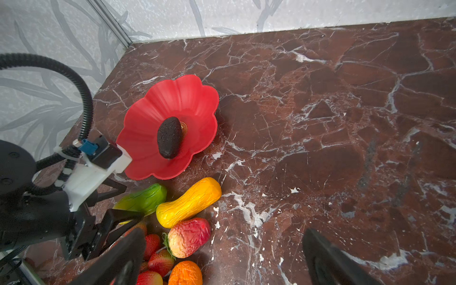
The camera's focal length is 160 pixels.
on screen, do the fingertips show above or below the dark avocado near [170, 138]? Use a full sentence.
The fingertips appear below the dark avocado near [170, 138] in the photo.

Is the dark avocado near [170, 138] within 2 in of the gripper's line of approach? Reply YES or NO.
NO

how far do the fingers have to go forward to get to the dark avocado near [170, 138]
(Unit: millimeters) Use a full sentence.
The dark avocado near [170, 138] lies ahead of the gripper tips, along the gripper axis, by 249 mm.

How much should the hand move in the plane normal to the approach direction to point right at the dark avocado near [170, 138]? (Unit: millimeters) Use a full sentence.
The in-plane displacement from the gripper axis to the dark avocado near [170, 138] amounts to 106 mm to the left and 57 mm down.

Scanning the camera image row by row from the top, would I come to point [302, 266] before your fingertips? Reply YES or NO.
NO.

